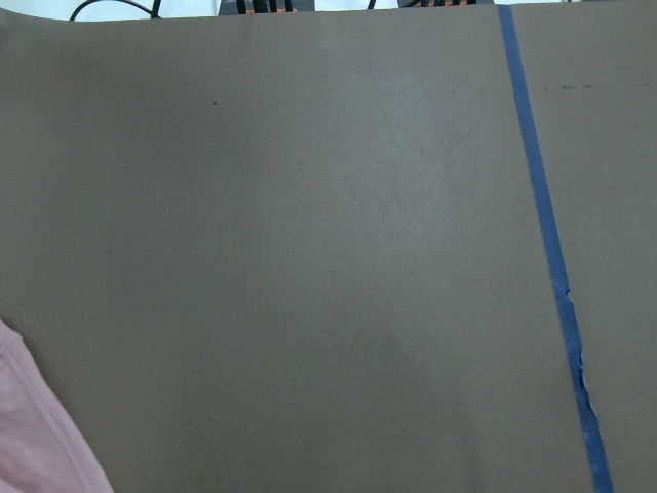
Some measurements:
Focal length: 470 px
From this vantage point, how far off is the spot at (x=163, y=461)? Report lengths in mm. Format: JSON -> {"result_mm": 255}
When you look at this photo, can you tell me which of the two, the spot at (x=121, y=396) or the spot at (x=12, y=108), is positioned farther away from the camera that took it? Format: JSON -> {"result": "spot at (x=12, y=108)"}
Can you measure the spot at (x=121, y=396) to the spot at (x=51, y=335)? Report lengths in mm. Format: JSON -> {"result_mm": 58}
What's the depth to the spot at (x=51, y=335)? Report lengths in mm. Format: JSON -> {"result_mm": 278}
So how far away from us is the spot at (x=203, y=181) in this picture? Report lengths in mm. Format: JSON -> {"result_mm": 312}
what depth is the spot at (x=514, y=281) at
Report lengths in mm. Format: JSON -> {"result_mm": 290}
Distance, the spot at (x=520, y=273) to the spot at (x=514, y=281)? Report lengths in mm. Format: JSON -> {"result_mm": 7}
